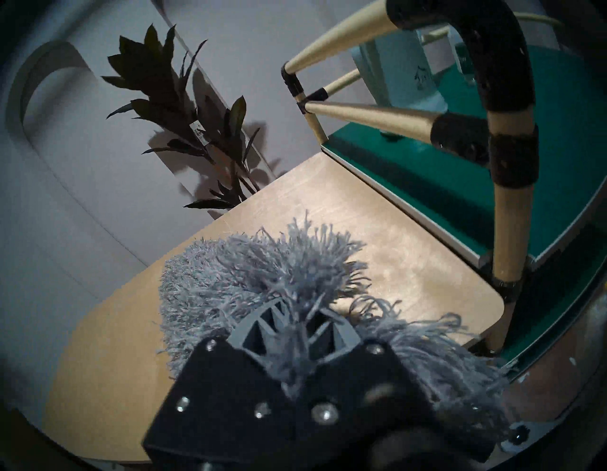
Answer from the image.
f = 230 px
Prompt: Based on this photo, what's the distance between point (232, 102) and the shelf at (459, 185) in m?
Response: about 1.50 m

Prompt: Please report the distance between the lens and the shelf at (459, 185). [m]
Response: about 0.27 m

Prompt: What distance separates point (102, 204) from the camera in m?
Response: about 1.48 m

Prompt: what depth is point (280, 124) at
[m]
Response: about 1.51 m

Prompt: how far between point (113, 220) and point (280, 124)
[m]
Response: about 1.40 m

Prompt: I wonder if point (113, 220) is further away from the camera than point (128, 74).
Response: yes

